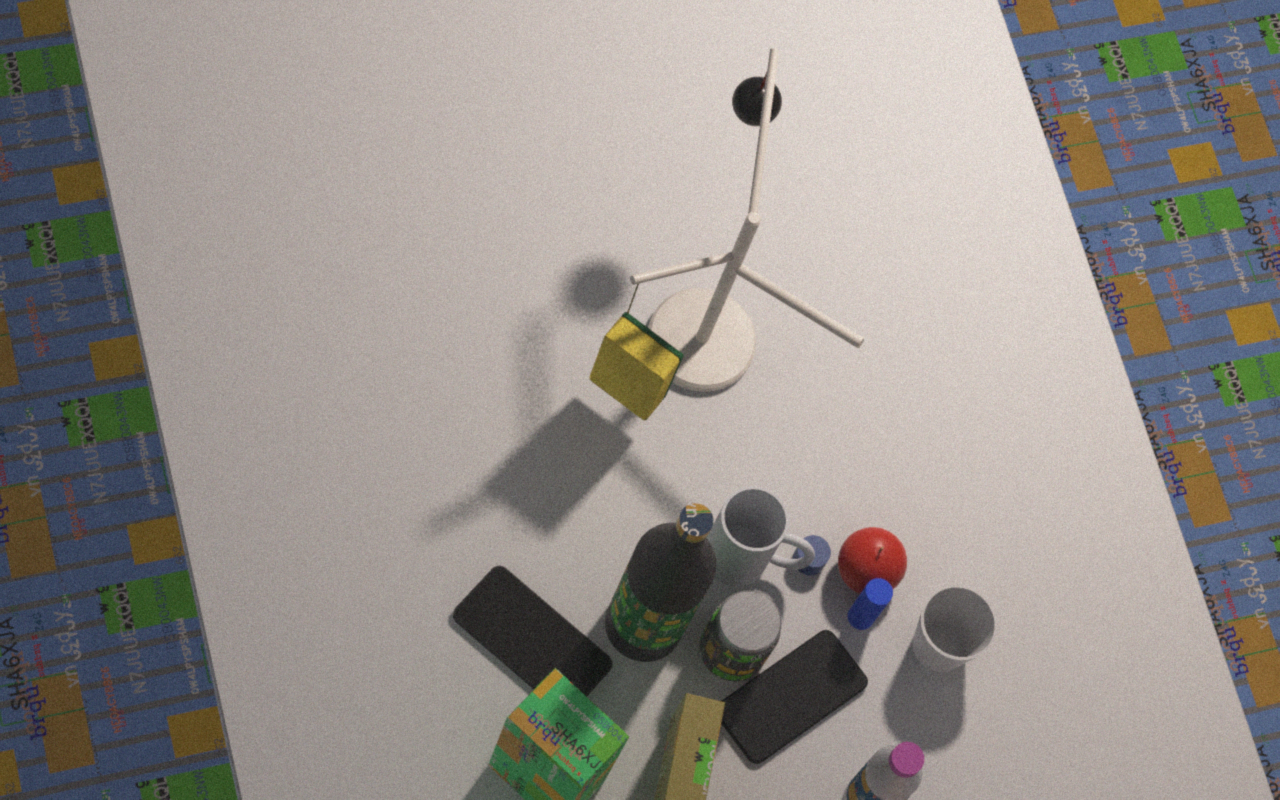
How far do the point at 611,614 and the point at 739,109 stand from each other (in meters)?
0.493

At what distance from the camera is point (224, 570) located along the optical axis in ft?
8.575

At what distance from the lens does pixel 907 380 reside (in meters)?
2.796

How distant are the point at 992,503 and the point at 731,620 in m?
0.342

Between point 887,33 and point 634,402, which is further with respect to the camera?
point 887,33

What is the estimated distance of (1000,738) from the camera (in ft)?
8.750

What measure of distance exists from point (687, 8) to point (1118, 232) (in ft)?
3.798

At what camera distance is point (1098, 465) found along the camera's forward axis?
2792 millimetres

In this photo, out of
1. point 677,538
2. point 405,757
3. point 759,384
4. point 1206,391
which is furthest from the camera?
point 1206,391

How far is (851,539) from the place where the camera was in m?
2.670

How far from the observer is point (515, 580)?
2.645 m

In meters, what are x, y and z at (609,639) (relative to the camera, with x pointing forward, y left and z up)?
(2.643, 0.029, -0.229)

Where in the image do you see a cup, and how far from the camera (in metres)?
(954, 628), 2.698 metres

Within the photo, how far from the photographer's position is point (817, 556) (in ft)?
8.798

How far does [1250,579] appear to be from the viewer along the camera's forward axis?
371.0 cm

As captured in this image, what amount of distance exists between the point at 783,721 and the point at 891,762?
0.176 metres

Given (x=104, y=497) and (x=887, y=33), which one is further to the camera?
(x=104, y=497)

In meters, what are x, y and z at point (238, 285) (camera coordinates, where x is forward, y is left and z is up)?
(2.725, 0.396, 0.113)
